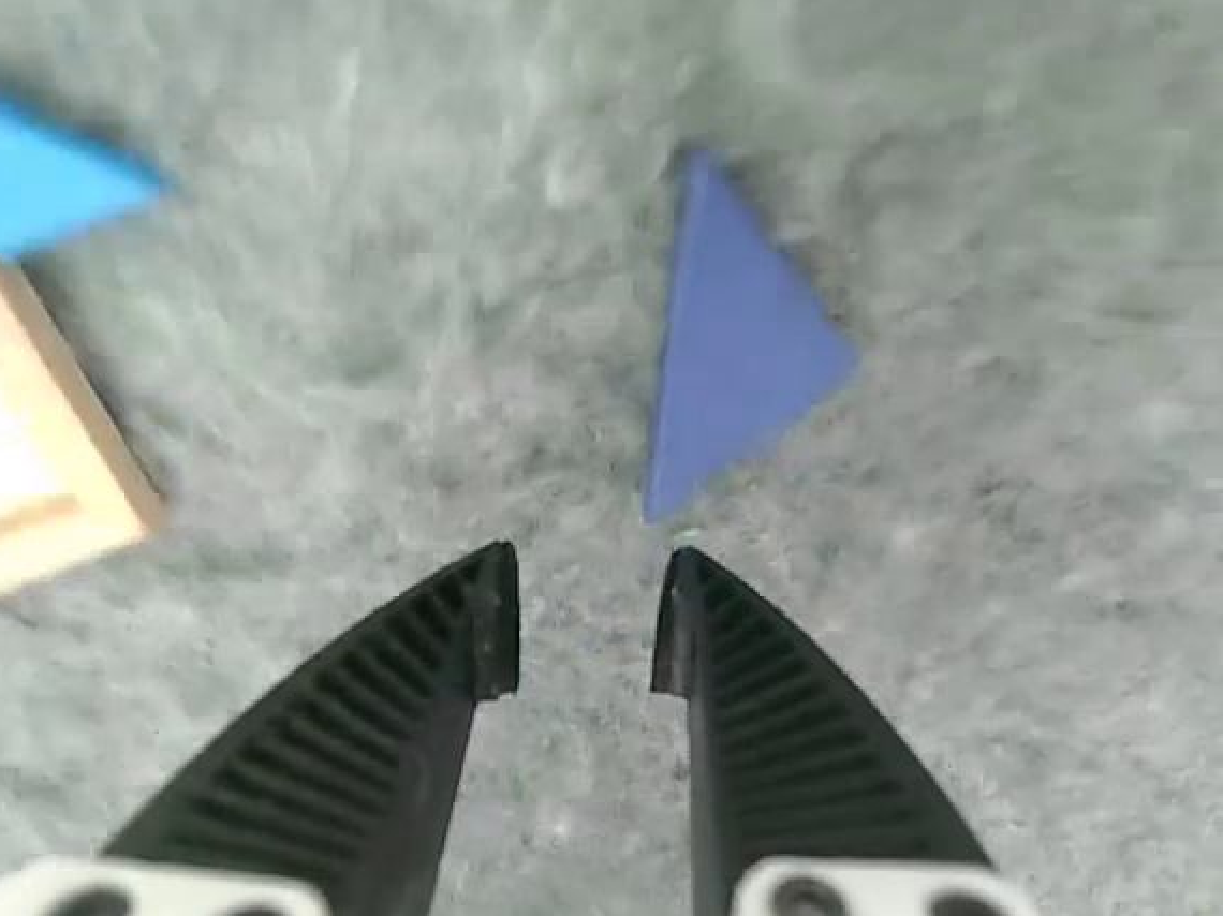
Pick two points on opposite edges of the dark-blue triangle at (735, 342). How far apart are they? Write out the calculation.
True size ≈ 3.4 cm
Opposite edges: (666, 334), (853, 358)
Apparent size = sqrt((853 - 666)^2 + (358 - 334)^2) = 189 px
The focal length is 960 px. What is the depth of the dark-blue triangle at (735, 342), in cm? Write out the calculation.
Distance = focal length * true size / apparent size = 960 * 3.4 / 189 = 17.3 cm
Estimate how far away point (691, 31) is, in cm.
15.4
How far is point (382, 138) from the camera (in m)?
0.163
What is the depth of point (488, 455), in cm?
18.4
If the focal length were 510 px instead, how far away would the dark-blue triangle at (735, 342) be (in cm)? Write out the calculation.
Distance = focal length * true size / apparent size = 510 * 3.4 / 189 = 9.2 cm
